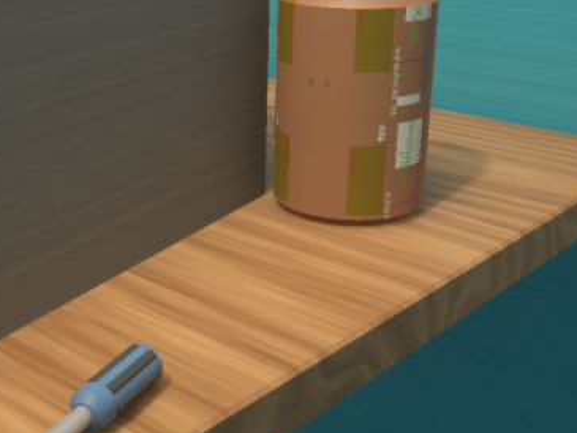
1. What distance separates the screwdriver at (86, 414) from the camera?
32.5 centimetres.
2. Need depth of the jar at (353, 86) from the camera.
49.8 centimetres.
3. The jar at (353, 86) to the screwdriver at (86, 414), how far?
24.3 centimetres.
